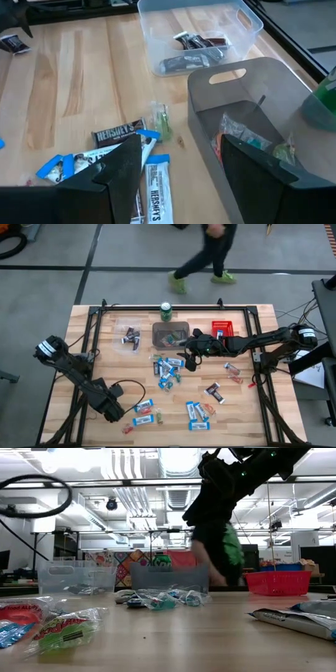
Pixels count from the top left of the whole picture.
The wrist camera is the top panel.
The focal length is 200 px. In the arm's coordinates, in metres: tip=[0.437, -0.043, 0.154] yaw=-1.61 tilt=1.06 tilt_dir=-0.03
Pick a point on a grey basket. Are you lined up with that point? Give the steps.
Grey basket: pixel (250, 130)
Where the gripper would land, going straight down: (177, 215)
Gap right in the picture ≈ 0.110 m
Gap up in the picture ≈ 0.113 m
Picture right, in the arm's axes = (cos(yaw), sin(yaw)) = (cos(-1.61), sin(-1.61)) = (-0.039, -0.999)
Picture up, in the arm's axes = (-sin(yaw), cos(yaw)) = (0.999, -0.039)
Move = gap right × picture right + gap up × picture up = 0.110 × (-0.039, -0.999) + 0.113 × (0.999, -0.039) = (0.109, -0.114) m
Goal = tip + move = (0.437, -0.043) + (0.109, -0.114) = (0.546, -0.157) m
Distance to move = √(0.109² + (-0.114)²) = 0.158 m
Lined up (within 0.02 m)? 0.158 ≥ 0.02, so no
